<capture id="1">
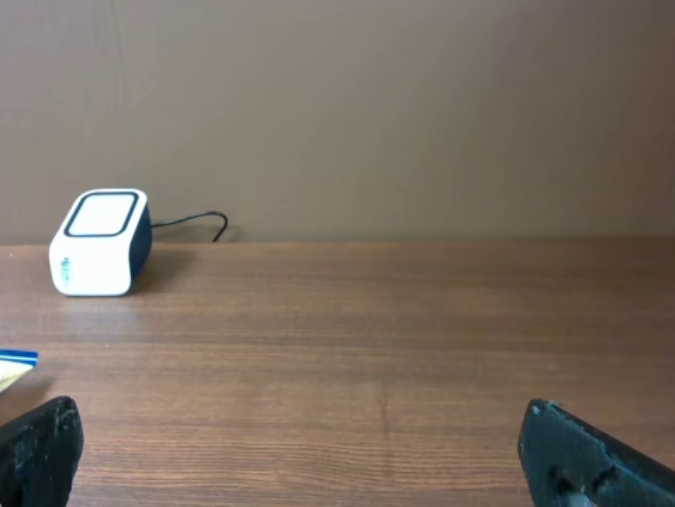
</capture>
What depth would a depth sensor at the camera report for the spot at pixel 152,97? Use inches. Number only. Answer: 21.4
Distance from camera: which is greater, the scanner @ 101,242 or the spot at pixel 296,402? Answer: scanner @ 101,242
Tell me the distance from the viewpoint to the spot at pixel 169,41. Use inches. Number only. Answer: 20.4
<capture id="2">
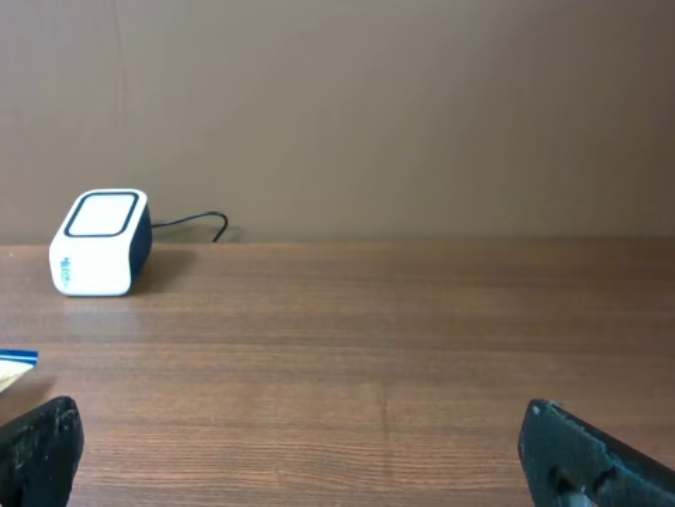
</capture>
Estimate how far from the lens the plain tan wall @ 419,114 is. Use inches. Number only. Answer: 22.5
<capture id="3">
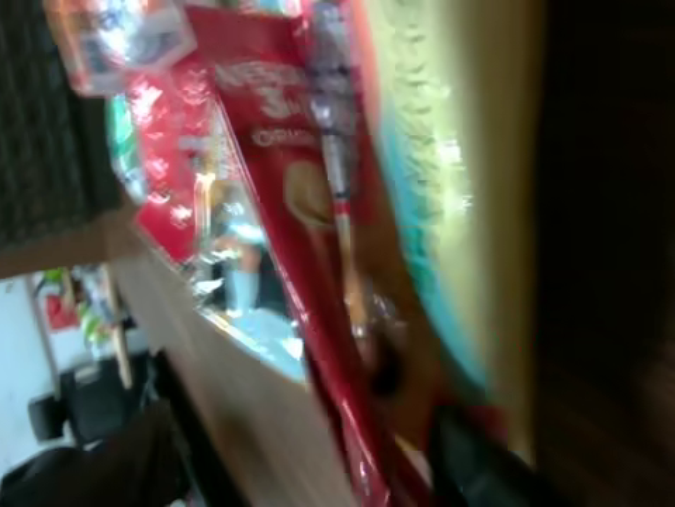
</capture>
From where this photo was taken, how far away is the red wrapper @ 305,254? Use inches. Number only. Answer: 4.0
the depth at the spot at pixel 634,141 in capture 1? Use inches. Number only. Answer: 23.7
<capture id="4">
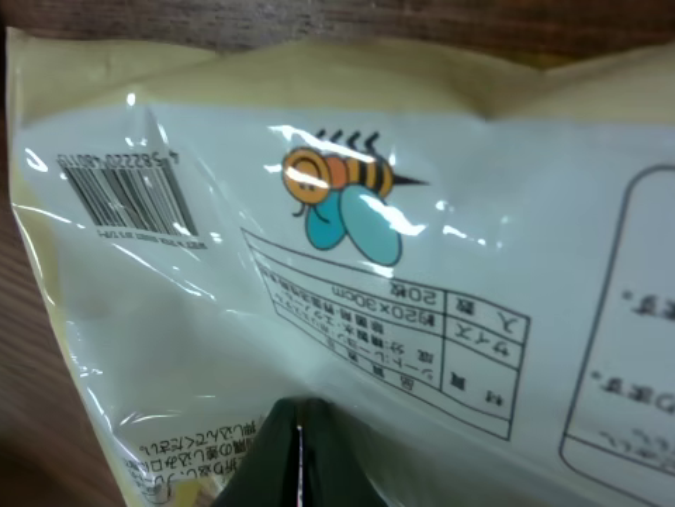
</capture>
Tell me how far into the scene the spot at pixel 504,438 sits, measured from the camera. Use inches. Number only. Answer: 2.9
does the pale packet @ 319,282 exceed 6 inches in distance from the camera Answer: No.
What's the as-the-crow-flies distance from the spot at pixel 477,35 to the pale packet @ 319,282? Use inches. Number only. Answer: 1.8
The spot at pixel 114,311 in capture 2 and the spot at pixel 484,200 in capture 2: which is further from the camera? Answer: spot at pixel 484,200 in capture 2
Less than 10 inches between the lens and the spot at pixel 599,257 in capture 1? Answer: No.
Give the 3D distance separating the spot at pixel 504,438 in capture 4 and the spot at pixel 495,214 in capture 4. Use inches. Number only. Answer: 1.5
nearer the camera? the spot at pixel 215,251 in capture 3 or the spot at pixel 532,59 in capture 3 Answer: spot at pixel 532,59 in capture 3
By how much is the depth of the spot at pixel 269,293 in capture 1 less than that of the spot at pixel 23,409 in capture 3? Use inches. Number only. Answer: 72.7
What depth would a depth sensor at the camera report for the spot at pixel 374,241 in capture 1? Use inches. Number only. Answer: 25.3
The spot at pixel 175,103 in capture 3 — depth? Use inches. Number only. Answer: 7.2
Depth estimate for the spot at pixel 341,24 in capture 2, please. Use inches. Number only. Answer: 20.6
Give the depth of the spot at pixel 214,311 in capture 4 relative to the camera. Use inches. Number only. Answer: 3.8
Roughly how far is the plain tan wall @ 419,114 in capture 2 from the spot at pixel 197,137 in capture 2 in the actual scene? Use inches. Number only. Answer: 11.0
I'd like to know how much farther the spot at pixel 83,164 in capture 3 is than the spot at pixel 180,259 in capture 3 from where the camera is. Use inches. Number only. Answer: 11.4
